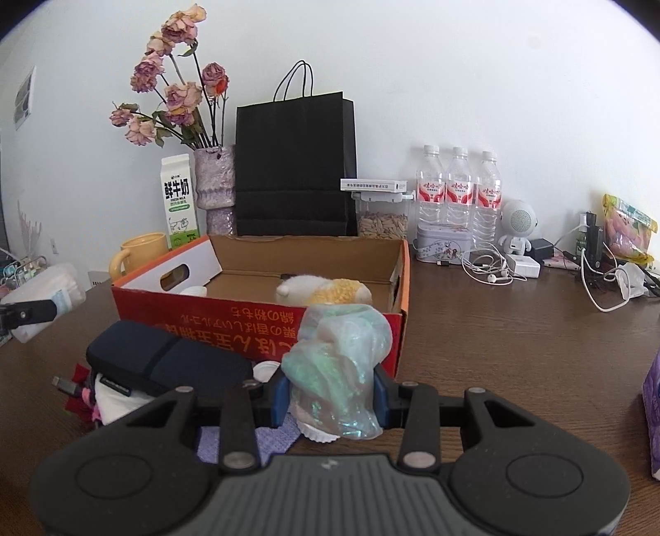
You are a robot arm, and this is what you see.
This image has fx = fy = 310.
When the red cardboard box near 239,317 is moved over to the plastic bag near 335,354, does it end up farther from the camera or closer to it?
closer
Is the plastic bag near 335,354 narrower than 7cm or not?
Yes
